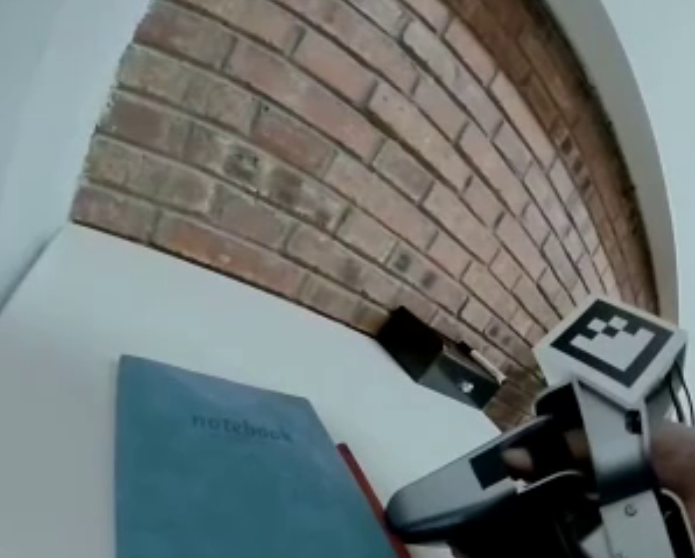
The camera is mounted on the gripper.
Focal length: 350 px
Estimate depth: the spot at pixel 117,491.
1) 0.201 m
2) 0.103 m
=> 2
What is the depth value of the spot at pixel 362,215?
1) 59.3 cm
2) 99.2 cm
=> 1
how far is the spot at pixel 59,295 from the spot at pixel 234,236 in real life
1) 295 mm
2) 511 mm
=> 1
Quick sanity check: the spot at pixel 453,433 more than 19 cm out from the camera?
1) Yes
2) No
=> 1
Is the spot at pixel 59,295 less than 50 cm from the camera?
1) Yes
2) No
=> 1
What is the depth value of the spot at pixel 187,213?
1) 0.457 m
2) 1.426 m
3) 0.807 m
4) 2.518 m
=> 1
